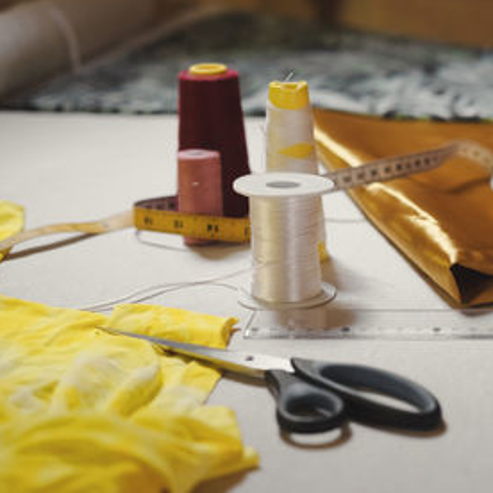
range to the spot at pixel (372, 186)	100 centimeters.
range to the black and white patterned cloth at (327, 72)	149 centimeters.
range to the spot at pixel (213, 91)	95 centimeters.
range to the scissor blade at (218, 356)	75 centimeters.
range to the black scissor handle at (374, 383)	72 centimeters.
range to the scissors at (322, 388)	71 centimeters.
